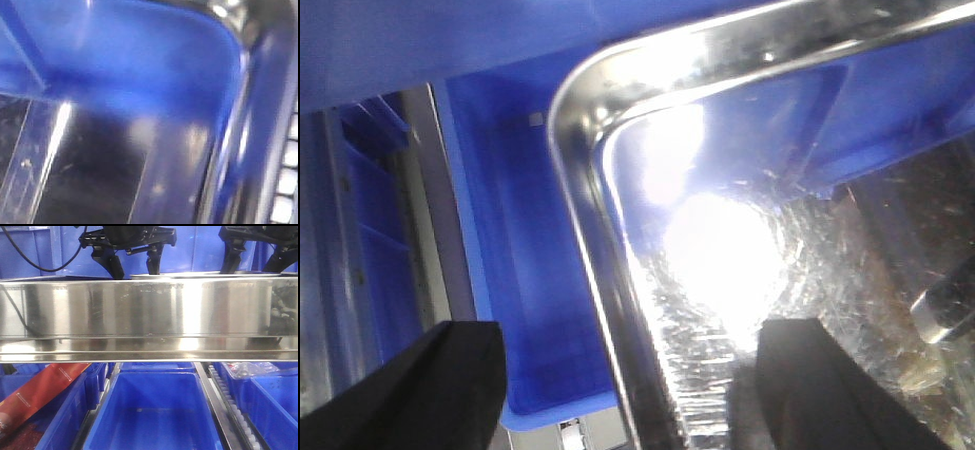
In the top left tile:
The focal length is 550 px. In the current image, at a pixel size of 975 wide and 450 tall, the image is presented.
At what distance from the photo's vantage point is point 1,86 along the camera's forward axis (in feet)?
0.697

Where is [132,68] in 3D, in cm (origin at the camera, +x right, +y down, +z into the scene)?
(-0.6, -1.5, 18.3)

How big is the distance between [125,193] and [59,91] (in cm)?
4.7

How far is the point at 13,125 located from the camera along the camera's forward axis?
0.209m

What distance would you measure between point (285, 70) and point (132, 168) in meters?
0.086

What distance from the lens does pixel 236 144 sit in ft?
0.431

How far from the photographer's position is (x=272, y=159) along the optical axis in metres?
0.117

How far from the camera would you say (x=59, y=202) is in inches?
7.77

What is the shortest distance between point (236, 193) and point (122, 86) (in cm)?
9.2

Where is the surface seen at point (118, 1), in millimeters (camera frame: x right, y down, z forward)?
(-8, -29, 144)

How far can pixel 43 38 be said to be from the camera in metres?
0.174

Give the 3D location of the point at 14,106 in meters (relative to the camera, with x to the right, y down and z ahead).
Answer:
(-0.052, -0.002, 0.211)

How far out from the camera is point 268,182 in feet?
0.376

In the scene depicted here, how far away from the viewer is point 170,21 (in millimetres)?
146

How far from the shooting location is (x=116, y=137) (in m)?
0.205

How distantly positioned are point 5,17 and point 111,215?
80 mm

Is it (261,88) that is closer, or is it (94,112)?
(261,88)

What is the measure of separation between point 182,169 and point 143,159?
1.7cm

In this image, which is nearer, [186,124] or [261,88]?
[261,88]
